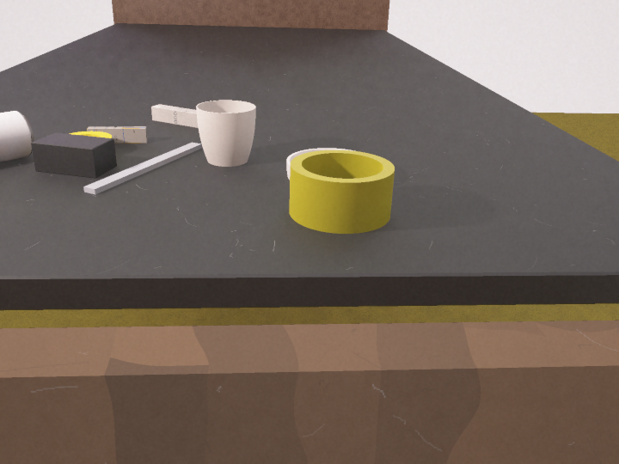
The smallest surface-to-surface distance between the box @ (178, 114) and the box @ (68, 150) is 7.4 inches.
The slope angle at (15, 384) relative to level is 90 degrees.
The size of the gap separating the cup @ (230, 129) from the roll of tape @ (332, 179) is 4.6 inches.
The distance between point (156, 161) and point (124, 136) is 4.2 inches.
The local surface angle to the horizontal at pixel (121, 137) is 90 degrees.
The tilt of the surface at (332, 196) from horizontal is 90 degrees.
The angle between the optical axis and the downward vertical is 65 degrees.
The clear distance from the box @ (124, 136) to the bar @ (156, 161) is 2.3 inches.
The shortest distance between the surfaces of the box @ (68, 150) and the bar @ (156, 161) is 0.7 inches.
